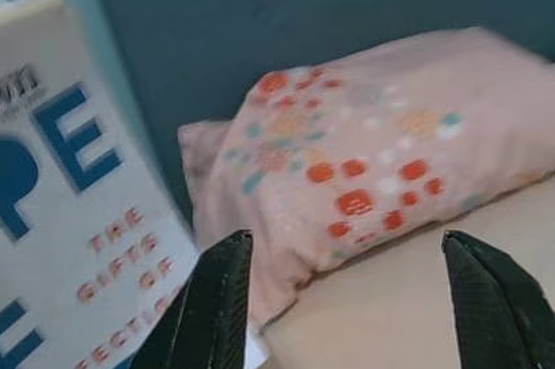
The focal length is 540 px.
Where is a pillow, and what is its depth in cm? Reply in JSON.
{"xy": [385, 141], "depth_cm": 73.9}
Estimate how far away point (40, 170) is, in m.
0.178
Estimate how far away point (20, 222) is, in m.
0.176
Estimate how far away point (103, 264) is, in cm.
20.1
